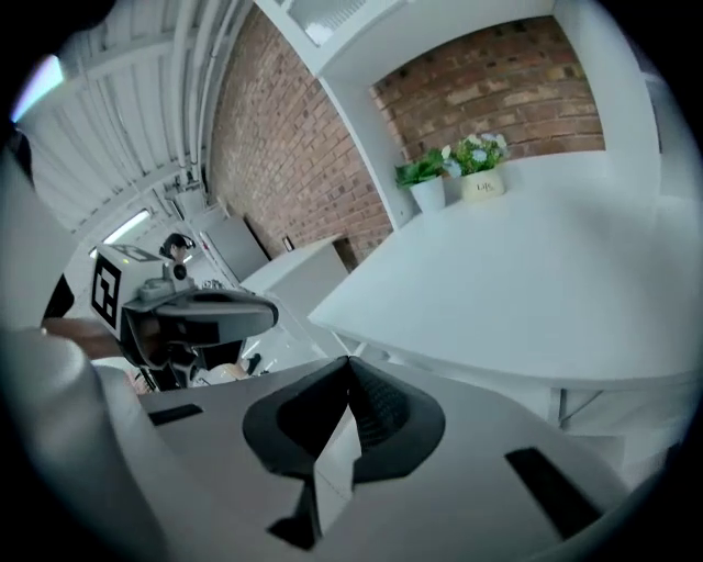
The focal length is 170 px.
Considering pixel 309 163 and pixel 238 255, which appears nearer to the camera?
pixel 309 163

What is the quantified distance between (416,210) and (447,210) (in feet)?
0.495

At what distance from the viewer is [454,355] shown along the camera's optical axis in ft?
0.390

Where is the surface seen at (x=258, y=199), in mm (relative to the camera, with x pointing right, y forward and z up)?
(-950, 1506, 833)

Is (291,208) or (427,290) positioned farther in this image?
(291,208)

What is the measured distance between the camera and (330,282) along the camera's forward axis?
1.018 metres

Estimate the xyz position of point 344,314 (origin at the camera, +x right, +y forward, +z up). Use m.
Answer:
(-0.008, 0.249, -0.054)

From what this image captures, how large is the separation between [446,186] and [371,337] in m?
0.578

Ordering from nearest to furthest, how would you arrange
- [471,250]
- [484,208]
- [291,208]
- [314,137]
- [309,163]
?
[471,250]
[484,208]
[314,137]
[309,163]
[291,208]

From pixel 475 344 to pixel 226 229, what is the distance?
8.162 ft

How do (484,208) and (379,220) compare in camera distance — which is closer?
(484,208)

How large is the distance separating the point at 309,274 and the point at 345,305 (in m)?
0.687

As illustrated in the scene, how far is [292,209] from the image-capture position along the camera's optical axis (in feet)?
4.144

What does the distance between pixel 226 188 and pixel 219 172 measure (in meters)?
0.266

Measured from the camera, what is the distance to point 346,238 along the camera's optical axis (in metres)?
1.099

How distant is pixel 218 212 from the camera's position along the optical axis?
222.0cm

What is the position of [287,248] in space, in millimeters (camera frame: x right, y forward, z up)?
(-664, 1682, 323)

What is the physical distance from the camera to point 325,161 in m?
0.811

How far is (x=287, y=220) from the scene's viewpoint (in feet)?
4.613

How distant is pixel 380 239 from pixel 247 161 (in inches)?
57.26

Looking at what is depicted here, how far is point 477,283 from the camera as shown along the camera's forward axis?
16.8cm

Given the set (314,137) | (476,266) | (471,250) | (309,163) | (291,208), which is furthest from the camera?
(291,208)

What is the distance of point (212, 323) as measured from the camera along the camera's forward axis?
107 mm
